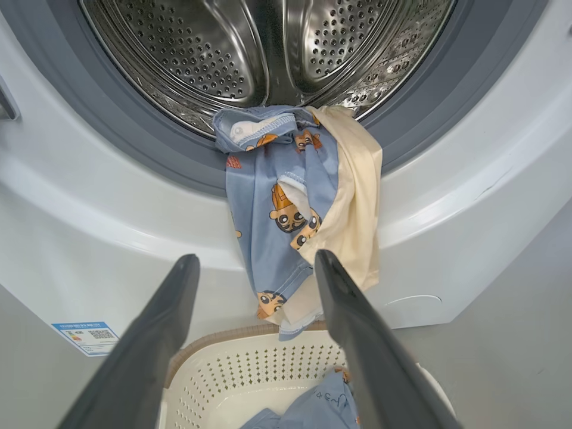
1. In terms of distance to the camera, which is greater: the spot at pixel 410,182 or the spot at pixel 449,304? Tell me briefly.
Probably the spot at pixel 449,304.
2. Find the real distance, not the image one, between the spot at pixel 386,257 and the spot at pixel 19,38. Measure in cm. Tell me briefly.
Best guess: 34.8 cm.
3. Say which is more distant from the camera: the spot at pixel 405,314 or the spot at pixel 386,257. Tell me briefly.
Probably the spot at pixel 405,314.
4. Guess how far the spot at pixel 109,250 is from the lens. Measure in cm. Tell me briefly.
Estimated at 25.3 cm.
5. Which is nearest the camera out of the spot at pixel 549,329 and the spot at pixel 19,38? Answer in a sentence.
The spot at pixel 19,38 is nearer the lens.
